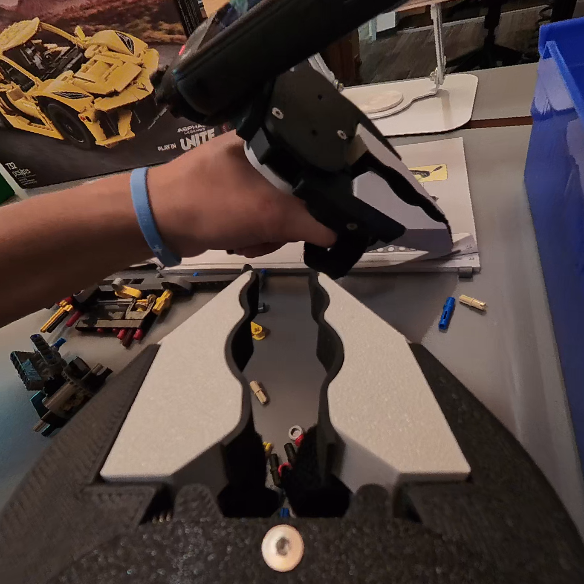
estimated depth of point (44, 192) - 56.4 cm
estimated depth of point (248, 375) - 22.2 cm
point (355, 122) distance from viewpoint - 20.7 cm
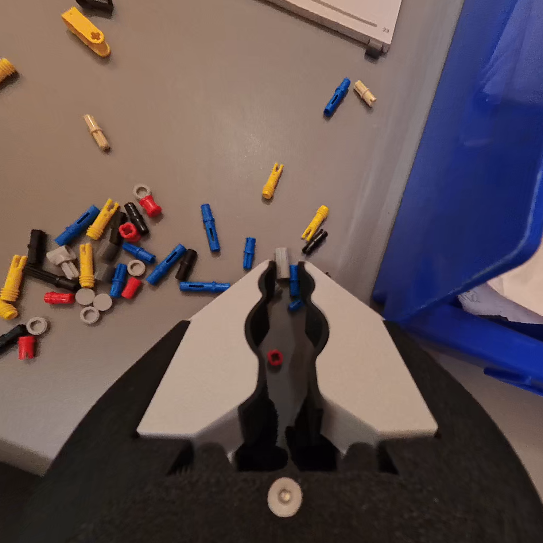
estimated depth of point (80, 330) - 14.0 cm
estimated depth of point (271, 283) - 12.8 cm
point (219, 132) distance from viewpoint - 16.6 cm
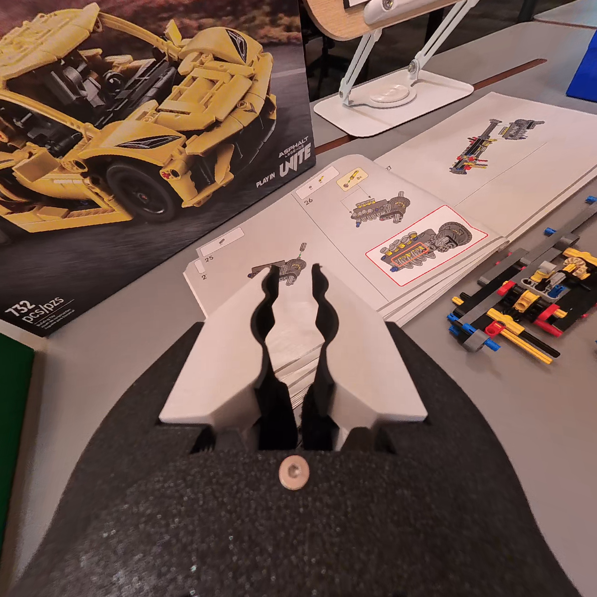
estimated depth of point (436, 329) - 20.1 cm
estimated depth of point (262, 407) - 7.4 cm
point (233, 527) distance from viewpoint - 4.3 cm
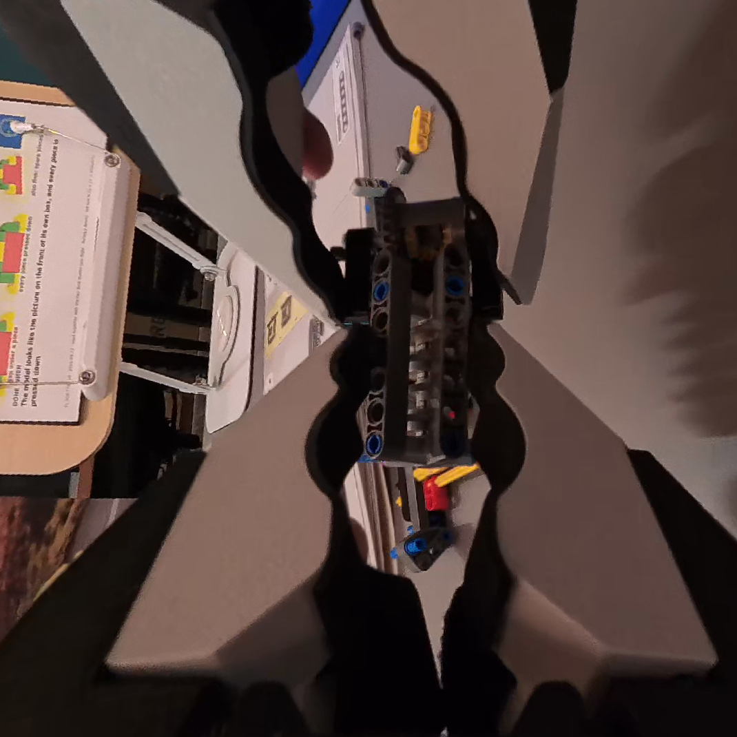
estimated depth of point (499, 695) - 12.7 cm
estimated depth of point (558, 670) - 6.2 cm
point (88, 479) distance from viewpoint - 168.3 cm
